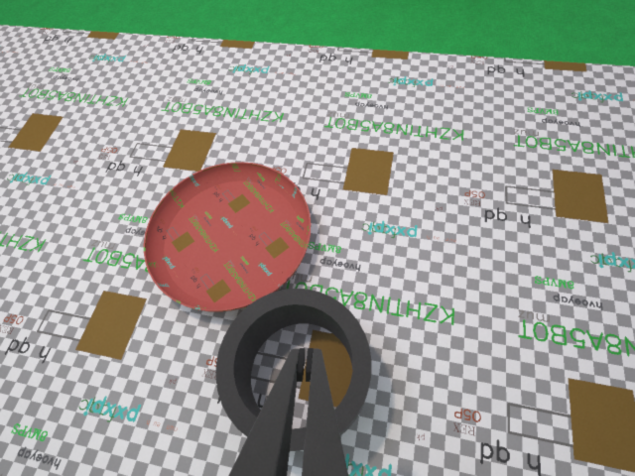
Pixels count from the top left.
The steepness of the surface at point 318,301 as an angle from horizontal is 1 deg.
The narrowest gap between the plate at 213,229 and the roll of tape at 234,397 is 10 mm.
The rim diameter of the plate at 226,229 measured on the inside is 140 mm.
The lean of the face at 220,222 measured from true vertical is 90 deg.
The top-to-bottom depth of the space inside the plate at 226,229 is 15 mm.
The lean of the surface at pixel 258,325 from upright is 1 deg.
